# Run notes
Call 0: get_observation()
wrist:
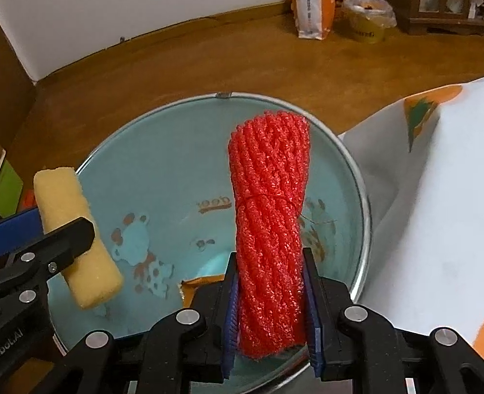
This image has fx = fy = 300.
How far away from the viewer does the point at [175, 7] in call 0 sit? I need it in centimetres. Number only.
153

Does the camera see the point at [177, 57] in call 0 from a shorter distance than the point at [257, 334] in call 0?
Nope.

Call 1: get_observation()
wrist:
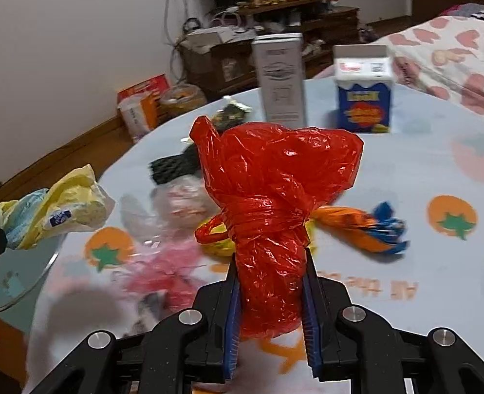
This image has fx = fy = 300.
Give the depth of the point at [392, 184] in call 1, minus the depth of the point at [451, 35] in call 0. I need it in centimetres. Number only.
-95

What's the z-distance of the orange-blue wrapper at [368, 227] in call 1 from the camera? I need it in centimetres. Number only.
23

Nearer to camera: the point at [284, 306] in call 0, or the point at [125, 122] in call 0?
point at [284, 306] in call 0

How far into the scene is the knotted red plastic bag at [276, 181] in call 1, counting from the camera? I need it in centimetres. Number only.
11

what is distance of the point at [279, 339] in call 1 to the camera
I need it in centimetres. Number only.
20

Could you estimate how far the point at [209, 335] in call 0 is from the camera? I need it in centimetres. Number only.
7

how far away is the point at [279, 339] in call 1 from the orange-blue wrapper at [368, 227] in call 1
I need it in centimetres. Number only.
11

